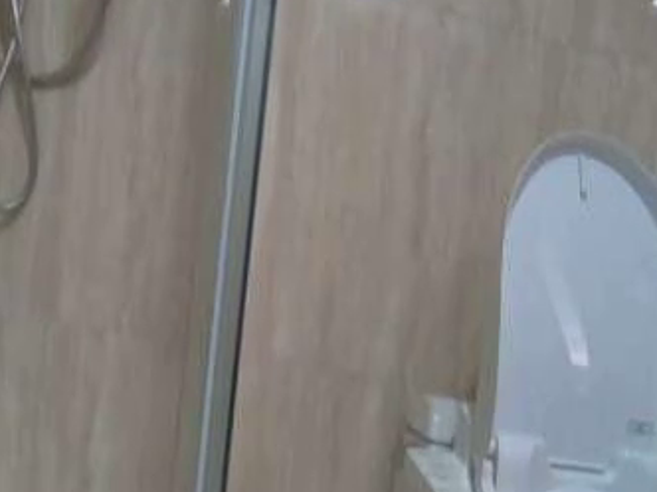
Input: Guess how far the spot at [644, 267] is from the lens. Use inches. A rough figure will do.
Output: approximately 49 inches
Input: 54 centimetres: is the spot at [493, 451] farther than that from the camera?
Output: yes
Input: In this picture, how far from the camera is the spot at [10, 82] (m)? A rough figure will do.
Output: approximately 1.24 metres
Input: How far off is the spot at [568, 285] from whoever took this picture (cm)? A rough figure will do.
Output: approximately 121 centimetres
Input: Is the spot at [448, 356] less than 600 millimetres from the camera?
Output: no
